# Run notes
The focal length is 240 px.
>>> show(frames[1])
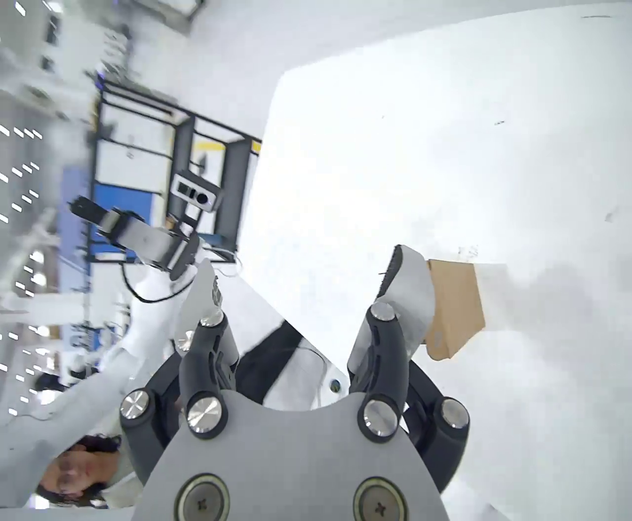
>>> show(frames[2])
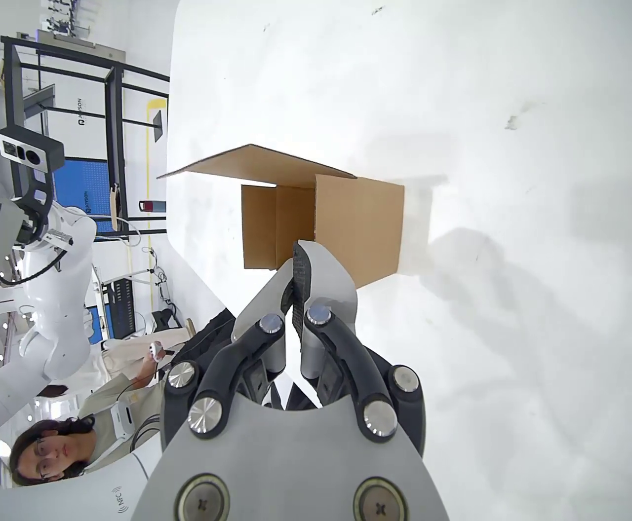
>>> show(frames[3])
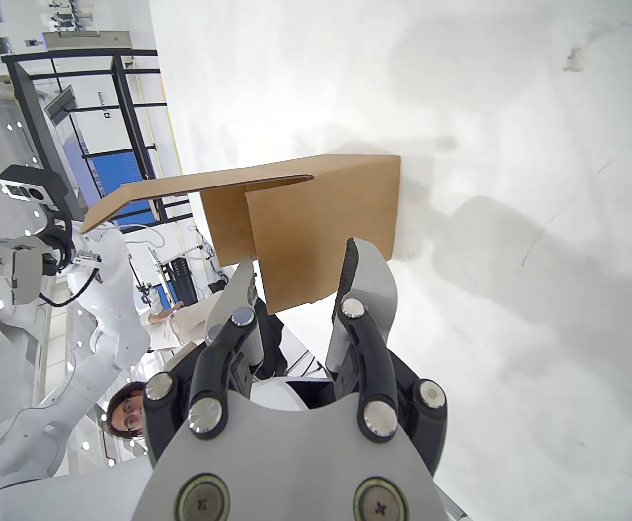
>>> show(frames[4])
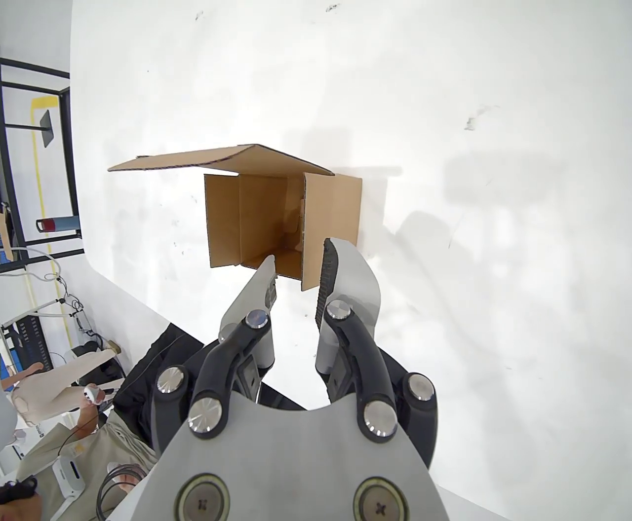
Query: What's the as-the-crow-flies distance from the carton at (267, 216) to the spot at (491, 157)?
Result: 193 millimeters.
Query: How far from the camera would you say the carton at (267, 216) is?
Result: 230 millimeters.
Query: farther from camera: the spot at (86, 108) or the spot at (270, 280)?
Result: The spot at (86, 108).
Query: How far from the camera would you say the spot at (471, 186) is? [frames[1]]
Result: 304 millimeters.
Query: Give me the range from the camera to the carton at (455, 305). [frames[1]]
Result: 224 millimeters.
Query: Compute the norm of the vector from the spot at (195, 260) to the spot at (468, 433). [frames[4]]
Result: 397 millimeters.
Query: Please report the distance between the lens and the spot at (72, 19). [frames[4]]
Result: 385 millimeters.
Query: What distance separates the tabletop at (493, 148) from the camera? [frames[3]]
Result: 116 millimeters.
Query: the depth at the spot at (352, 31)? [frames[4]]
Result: 199 millimeters.
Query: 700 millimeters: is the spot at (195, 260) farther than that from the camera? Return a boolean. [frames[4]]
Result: False
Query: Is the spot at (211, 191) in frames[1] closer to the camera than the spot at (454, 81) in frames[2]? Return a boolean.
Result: False
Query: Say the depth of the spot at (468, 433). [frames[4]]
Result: 219 millimeters.
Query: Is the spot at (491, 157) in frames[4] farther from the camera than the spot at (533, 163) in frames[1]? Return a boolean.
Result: False
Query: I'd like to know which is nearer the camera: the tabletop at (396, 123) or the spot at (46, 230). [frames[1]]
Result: The tabletop at (396, 123).
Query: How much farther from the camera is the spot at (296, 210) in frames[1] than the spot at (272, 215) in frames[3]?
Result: 453 millimeters.
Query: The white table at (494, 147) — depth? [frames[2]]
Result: 156 millimeters.
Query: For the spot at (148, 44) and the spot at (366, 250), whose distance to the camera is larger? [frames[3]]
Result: The spot at (148, 44).
